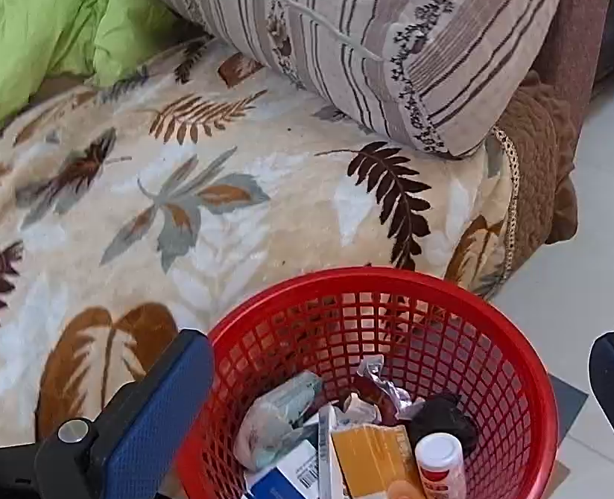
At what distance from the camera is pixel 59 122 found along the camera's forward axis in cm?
59.9

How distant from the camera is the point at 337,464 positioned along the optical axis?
0.275m

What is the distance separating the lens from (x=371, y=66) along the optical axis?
1.185 ft

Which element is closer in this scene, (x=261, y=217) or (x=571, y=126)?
(x=261, y=217)

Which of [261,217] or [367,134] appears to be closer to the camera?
[261,217]

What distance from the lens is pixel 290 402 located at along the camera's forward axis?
0.928 feet

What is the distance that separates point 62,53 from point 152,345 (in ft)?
2.208

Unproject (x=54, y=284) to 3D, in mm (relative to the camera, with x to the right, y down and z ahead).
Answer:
(-208, 33, 333)

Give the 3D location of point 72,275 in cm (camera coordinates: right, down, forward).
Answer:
(-19.3, 2.6, 34.0)

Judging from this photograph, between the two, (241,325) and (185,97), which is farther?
(185,97)

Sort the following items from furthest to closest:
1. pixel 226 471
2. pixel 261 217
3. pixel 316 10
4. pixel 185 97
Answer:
pixel 185 97 → pixel 316 10 → pixel 261 217 → pixel 226 471

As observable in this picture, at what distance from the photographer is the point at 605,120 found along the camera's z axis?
1.286 meters

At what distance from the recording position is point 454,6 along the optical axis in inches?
11.45

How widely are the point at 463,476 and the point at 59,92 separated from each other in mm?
839

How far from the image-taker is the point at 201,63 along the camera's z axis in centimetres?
70.6

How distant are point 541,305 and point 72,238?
778 millimetres

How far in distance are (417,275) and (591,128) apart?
133.7 centimetres

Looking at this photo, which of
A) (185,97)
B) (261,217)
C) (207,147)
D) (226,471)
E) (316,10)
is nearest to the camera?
(226,471)

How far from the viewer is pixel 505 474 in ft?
0.762

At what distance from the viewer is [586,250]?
0.869 metres

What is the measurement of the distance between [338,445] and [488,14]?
12.71 inches

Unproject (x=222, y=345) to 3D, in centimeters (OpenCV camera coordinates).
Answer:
(-5.3, 5.9, 27.7)

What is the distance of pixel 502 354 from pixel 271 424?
0.146m
